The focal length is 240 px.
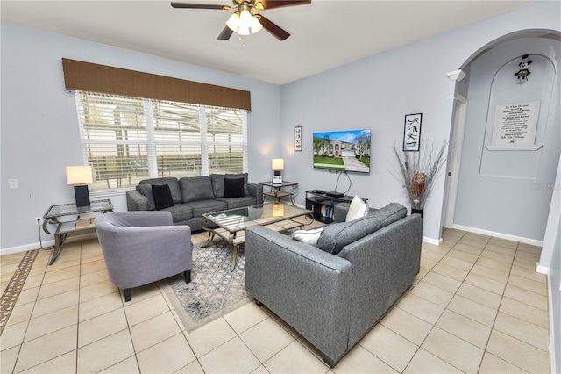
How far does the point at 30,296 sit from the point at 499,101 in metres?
6.08

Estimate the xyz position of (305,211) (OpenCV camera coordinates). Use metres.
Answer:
(0.37, 0.36, 3.50)

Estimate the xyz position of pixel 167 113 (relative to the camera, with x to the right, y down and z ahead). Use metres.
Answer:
(-1.96, -1.28, 4.14)

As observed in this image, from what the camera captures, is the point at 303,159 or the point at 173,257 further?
the point at 303,159

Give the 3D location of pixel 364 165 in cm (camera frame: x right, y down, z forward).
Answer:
(142, -36, 403)

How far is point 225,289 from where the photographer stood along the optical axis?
233 cm

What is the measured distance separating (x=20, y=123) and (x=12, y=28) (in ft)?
3.63

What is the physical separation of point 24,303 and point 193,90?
3.54 m

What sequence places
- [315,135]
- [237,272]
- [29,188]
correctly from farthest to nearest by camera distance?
1. [315,135]
2. [29,188]
3. [237,272]

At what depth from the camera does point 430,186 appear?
3.34m

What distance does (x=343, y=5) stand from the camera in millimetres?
2465

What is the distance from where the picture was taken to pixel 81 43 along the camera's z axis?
325 centimetres

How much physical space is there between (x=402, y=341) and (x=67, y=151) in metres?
4.49

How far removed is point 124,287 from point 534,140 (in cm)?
516

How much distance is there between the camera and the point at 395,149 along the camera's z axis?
3646 mm

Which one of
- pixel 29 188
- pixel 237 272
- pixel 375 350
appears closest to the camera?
pixel 375 350

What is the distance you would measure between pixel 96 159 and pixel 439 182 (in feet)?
16.3

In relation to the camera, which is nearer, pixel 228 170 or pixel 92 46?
pixel 92 46

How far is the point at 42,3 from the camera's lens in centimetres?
246

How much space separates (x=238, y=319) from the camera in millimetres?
1932

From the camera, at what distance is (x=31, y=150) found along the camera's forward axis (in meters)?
3.09

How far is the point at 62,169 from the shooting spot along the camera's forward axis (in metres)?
3.32

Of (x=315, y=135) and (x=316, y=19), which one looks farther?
(x=315, y=135)
